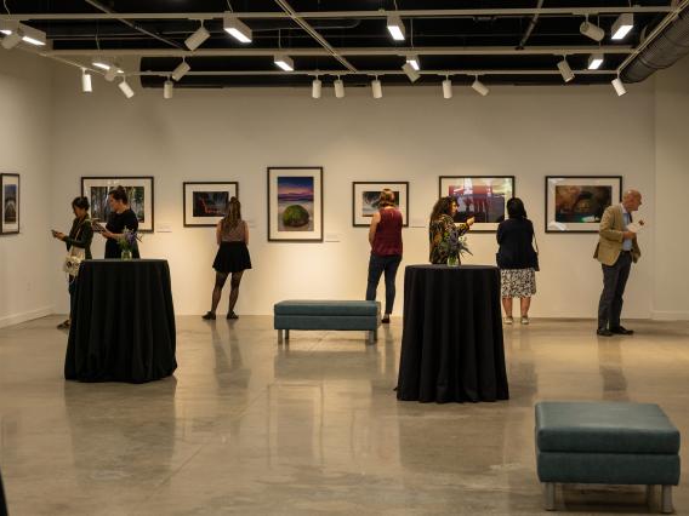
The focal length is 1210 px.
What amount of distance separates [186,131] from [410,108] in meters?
3.36

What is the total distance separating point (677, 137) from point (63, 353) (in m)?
9.12

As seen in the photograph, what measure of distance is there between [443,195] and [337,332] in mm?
3395

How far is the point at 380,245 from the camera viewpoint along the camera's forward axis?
16280 mm

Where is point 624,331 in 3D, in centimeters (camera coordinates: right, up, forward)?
(352, -92, 1516)

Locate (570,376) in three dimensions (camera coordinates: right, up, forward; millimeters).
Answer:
(2145, -1121, 11433)

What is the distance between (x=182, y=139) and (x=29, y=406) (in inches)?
345

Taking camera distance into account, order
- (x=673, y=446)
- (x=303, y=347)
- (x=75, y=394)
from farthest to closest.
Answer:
(x=303, y=347), (x=75, y=394), (x=673, y=446)

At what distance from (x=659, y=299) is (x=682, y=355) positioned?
4254 mm

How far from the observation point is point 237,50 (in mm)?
14276

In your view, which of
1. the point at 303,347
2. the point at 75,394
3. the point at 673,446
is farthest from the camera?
the point at 303,347

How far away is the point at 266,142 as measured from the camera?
17.9 metres

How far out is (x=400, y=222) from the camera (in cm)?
1631

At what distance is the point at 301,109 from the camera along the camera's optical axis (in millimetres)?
17892

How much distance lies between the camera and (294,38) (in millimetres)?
15962

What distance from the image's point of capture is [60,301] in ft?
59.5

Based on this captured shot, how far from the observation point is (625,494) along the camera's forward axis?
266 inches

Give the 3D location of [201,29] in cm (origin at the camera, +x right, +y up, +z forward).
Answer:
(-144, 232, 1222)

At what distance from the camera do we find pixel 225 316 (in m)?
17.7

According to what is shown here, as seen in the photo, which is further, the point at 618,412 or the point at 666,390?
the point at 666,390

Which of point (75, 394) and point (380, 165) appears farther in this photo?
point (380, 165)

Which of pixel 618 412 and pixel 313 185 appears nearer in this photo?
pixel 618 412

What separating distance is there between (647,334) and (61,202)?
28.9ft
